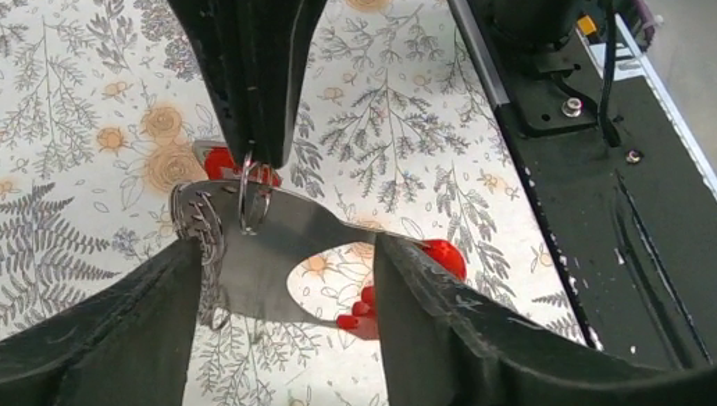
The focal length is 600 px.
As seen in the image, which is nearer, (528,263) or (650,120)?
(528,263)

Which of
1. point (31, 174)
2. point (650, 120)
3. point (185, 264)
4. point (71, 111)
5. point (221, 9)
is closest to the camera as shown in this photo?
point (221, 9)

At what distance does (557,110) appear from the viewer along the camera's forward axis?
44.9cm

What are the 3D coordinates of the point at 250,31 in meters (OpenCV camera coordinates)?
(-0.019, -0.030, 0.101)

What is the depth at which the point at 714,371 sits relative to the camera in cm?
3.6

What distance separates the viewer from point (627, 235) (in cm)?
41.5

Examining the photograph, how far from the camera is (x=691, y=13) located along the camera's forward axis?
1.678ft

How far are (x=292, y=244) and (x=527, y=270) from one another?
0.906 ft

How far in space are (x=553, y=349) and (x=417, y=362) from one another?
0.022 m

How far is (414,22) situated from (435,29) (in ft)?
0.059

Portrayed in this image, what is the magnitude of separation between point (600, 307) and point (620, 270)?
0.030m

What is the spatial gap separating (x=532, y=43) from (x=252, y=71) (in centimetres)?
39.8

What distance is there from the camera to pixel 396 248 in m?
0.130

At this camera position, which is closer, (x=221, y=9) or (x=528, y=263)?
(x=221, y=9)

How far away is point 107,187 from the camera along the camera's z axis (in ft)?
1.307

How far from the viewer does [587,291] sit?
396 mm

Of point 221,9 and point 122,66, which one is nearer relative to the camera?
point 221,9

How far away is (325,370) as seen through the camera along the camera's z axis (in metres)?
0.359

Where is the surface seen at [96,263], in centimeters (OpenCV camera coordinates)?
(-17.0, 3.9, 37.3)

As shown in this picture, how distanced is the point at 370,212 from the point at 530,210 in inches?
4.26

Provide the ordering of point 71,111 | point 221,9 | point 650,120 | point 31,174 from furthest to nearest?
1. point 650,120
2. point 71,111
3. point 31,174
4. point 221,9

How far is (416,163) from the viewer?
0.428m

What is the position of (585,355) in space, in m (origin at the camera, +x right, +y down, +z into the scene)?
(0.028, 0.019, 0.080)
